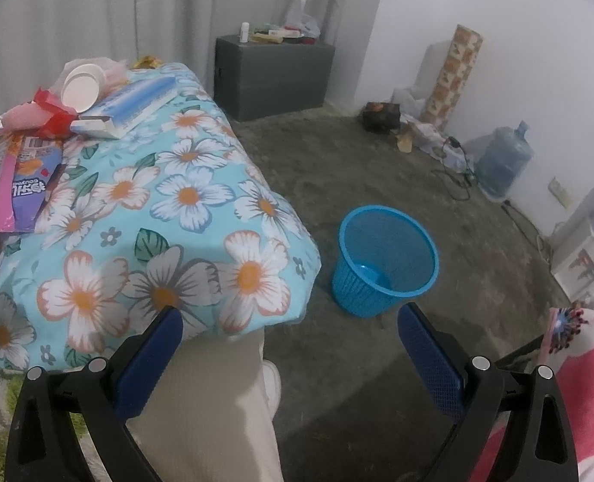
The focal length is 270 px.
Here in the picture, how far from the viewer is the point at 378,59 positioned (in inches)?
48.29

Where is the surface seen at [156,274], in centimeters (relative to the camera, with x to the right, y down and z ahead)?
(-9.2, 2.2, 15.8)

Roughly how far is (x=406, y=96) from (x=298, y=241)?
1.640 meters

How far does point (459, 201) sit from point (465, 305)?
0.578m

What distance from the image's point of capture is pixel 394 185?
1101 millimetres

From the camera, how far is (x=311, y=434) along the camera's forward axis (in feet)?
1.669

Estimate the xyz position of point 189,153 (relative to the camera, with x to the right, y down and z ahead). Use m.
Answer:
(-0.104, -0.084, 0.235)

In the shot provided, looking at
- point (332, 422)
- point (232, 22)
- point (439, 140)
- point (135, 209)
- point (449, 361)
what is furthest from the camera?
point (439, 140)

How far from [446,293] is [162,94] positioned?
37.22 inches

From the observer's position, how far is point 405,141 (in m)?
1.318

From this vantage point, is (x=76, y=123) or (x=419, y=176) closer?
(x=76, y=123)

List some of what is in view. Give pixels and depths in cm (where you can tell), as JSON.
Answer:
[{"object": "grey cabinet", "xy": [274, 76], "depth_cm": 111.8}, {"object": "water jug", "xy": [502, 162]}, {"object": "pink blanket", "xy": [586, 383]}, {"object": "blue mesh bin", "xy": [384, 261]}]

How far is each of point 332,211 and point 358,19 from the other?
3.713ft

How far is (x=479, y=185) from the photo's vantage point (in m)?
1.247

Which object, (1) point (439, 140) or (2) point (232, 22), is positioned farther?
(1) point (439, 140)

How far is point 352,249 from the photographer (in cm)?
75.0

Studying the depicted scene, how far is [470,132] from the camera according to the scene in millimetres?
1309

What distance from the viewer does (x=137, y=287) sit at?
5.93 inches
